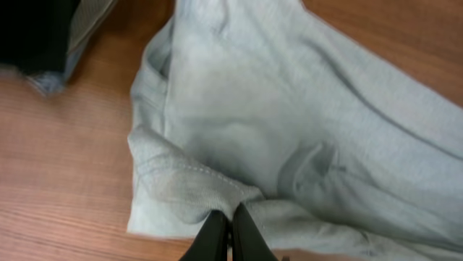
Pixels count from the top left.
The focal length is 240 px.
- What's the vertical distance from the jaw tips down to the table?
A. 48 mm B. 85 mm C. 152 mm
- C.
